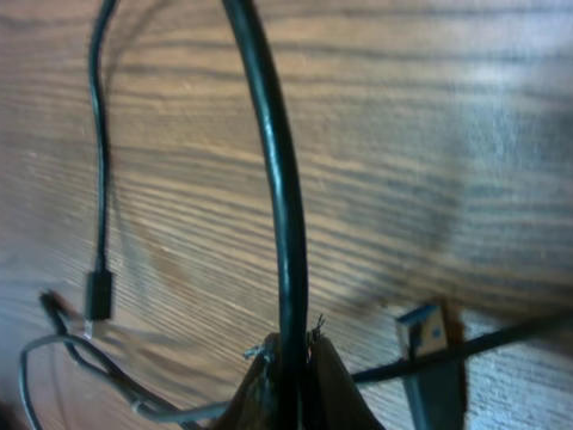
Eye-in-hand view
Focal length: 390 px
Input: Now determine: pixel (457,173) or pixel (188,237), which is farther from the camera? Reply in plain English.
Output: Comparing pixel (457,173) with pixel (188,237), the object at greater depth is pixel (188,237).
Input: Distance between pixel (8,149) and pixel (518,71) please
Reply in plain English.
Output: Straight-line distance, pixel (8,149) to pixel (518,71): 29.6 cm.
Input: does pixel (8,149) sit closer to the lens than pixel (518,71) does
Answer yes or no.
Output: No
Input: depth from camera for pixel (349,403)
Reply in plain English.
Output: The range from the camera to pixel (349,403) is 6.1 cm.
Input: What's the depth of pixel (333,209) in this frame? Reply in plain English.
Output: From the viewpoint of this photo, pixel (333,209) is 11.9 cm away.
